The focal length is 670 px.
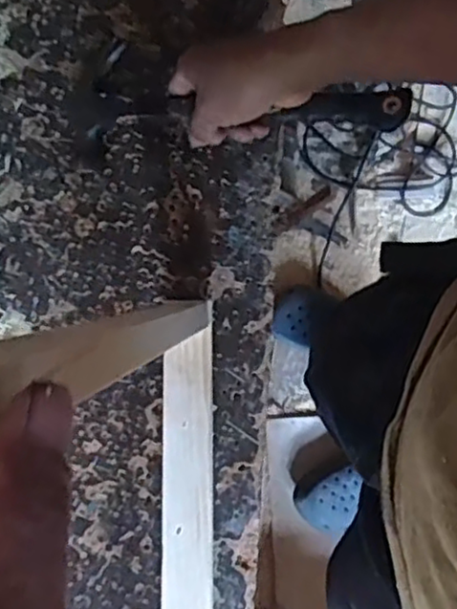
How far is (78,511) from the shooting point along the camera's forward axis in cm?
55.8

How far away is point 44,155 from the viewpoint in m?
0.589

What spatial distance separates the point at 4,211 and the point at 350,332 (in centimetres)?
33.7

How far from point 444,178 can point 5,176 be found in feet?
3.289

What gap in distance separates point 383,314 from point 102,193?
10.41 inches

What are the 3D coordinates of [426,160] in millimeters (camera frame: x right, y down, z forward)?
(403, -293, 1348)

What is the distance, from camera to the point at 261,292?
1.864 ft

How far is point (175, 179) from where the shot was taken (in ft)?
1.903

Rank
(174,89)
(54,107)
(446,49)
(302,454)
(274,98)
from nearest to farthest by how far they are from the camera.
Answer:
1. (446,49)
2. (274,98)
3. (174,89)
4. (54,107)
5. (302,454)

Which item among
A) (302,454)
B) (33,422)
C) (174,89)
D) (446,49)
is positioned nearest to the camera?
(33,422)

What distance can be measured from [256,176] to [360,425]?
22.9cm

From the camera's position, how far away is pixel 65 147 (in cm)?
58.7

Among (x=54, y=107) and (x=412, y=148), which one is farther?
(x=412, y=148)

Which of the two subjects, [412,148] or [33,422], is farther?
[412,148]

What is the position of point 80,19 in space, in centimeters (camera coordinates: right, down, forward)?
(-13.5, -26.0, 60.0)

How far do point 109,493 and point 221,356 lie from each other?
0.144m

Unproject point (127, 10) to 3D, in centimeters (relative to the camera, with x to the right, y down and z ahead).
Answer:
(-9.2, -26.8, 59.9)

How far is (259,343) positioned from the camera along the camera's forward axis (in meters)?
0.565

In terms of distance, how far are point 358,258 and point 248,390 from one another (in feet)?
2.838

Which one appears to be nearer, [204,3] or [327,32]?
[327,32]

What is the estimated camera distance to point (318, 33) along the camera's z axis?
1.355ft

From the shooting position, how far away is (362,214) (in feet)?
4.531

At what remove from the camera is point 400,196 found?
1.365 meters
